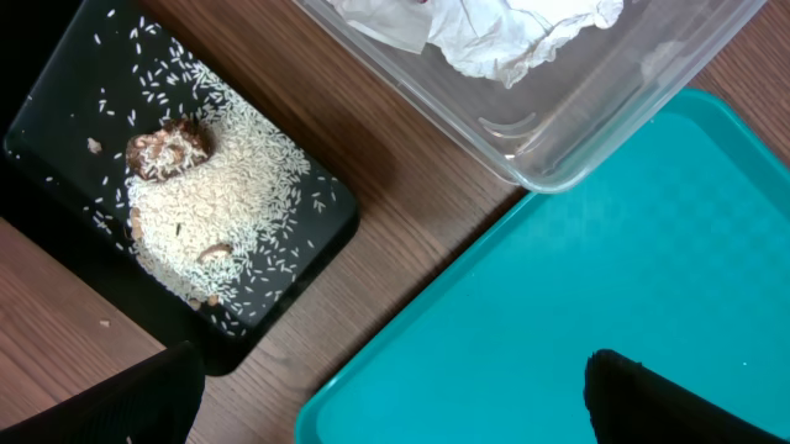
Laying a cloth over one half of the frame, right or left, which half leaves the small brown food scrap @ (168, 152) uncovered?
right
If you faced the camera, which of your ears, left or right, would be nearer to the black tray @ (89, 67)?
right
